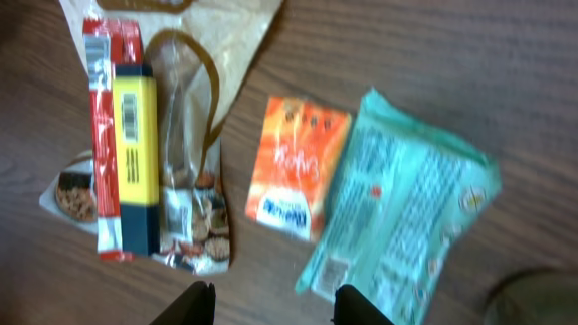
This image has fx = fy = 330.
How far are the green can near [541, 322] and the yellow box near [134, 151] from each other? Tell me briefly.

They're about 8.6 in apart.

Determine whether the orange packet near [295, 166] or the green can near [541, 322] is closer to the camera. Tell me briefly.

The green can, by the look of it.

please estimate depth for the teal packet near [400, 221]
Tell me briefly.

Looks like 6.6 in.

